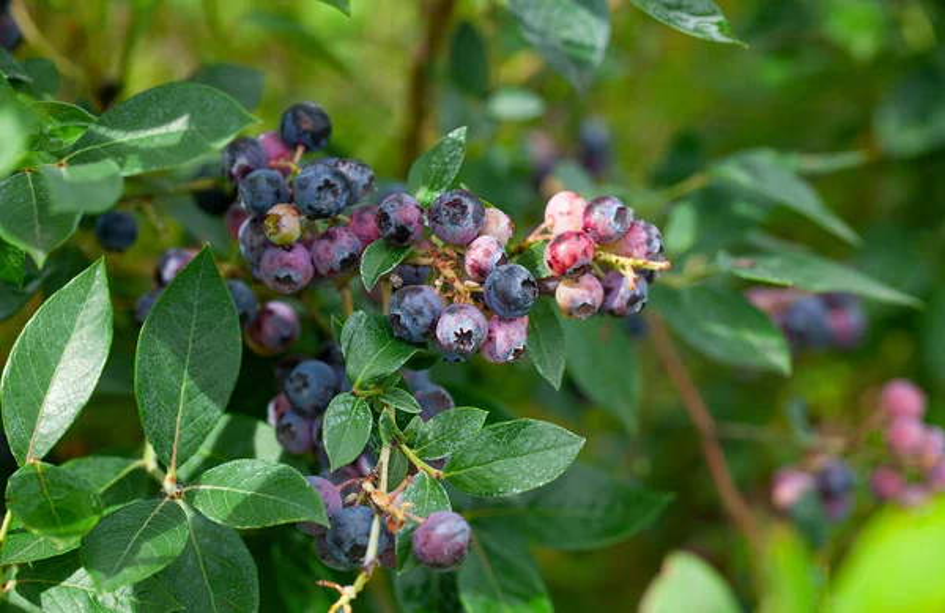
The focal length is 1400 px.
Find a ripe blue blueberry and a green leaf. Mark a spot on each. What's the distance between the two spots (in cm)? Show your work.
Ripe blue blueberry: at (322, 191), depth ≈ 34.1 cm
Green leaf: at (188, 361), depth ≈ 34.8 cm
Gap across the image ≈ 5.4 cm
Depth gap = 34.8 - 34.1 = 0.7 cm
Distance = √(gap across the image² + depth gap²) = √(5.4² + 0.7²) = 5.4 cm
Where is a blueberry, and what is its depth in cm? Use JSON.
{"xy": [441, 541], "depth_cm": 31.0}
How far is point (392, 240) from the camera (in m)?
0.338
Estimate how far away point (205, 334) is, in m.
0.348
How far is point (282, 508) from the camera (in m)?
0.313
